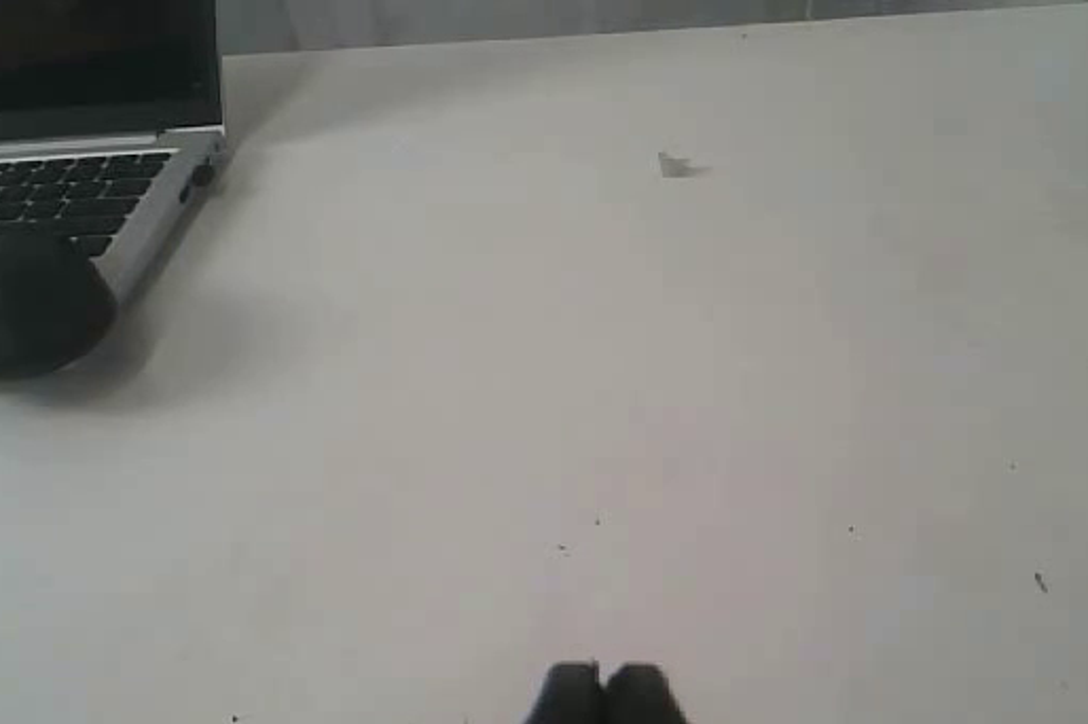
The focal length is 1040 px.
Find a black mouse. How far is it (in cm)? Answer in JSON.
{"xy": [17, 301], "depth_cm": 36.2}
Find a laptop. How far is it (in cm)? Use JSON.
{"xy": [70, 115], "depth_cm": 53.3}
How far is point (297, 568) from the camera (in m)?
0.320
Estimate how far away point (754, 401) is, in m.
0.373
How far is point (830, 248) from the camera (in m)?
0.457
